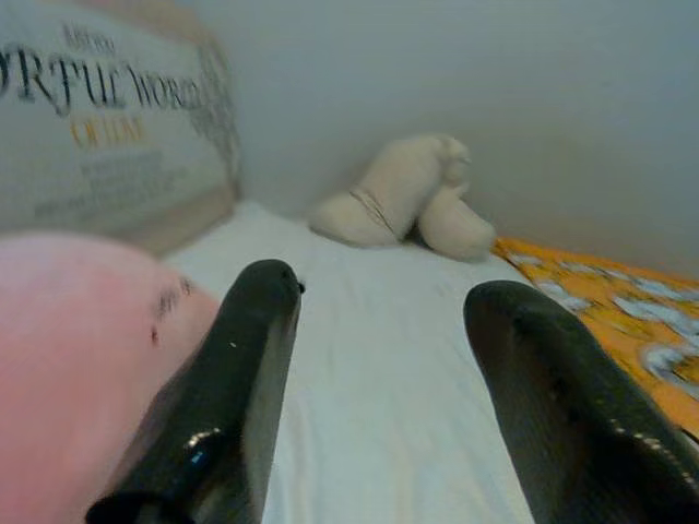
- Between the point at [185, 60] and the point at [191, 153], how far is it?
(A) 19.3 centimeters (B) 39.5 centimeters
- (A) 19.3 centimeters
- How far is the point at [102, 181] from where the picture was taken?
(A) 100.8 centimeters (B) 27.7 centimeters (C) 42.6 centimeters (D) 65.5 centimeters
- (D) 65.5 centimeters
- From this vantage point, how far off is the point at [185, 60]?
(A) 42.2 centimeters (B) 28.2 centimeters (C) 94.1 centimeters (D) 63.0 centimeters
- (C) 94.1 centimeters
- I want to know how far the point at [475, 275] is from the camera.
(A) 103.1 centimeters (B) 60.7 centimeters (C) 175.4 centimeters
- (A) 103.1 centimeters
- Need the closer of the point at [272, 417] and the point at [191, 153] to the camera.
(A) the point at [272, 417] (B) the point at [191, 153]
- (A) the point at [272, 417]
- The point at [533, 282] or the point at [93, 159]: which one is nearer the camera?
(A) the point at [93, 159] (B) the point at [533, 282]
- (A) the point at [93, 159]
